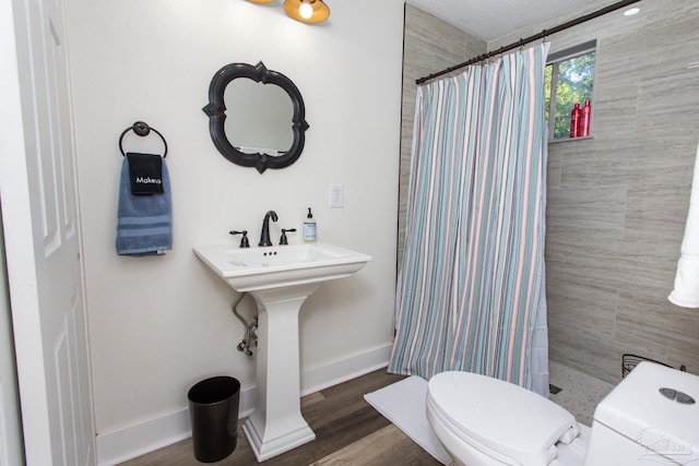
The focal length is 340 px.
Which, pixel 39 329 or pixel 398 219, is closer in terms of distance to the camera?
pixel 39 329

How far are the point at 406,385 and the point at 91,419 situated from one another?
63.1 inches

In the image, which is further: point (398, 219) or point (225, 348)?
point (398, 219)

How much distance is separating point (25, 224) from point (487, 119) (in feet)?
6.25

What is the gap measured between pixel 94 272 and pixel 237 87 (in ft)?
3.42

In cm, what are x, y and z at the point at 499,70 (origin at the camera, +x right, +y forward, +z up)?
(79, 178, 86)

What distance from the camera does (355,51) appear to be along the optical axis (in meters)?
2.02

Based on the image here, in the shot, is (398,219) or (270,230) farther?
(398,219)

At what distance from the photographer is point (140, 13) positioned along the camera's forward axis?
142 cm

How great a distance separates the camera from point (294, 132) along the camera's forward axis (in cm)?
184

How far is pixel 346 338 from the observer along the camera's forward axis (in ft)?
7.20

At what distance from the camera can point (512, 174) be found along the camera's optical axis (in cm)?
173

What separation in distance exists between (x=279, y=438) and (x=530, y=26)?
3.07m

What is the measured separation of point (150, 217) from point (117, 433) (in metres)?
0.97

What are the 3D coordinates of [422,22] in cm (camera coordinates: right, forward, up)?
(49, 227, 141)

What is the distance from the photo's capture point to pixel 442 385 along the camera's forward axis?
1.32 meters

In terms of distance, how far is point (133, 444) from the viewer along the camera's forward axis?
153 centimetres

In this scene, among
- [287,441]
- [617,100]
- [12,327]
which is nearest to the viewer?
[12,327]

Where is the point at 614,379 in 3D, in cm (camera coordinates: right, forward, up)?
(166, 212, -92)

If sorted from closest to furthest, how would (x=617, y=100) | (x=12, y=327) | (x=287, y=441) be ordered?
(x=12, y=327)
(x=287, y=441)
(x=617, y=100)

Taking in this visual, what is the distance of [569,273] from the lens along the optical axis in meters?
2.28

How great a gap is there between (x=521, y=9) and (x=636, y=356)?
7.47 ft

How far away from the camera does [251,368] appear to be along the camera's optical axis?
184cm
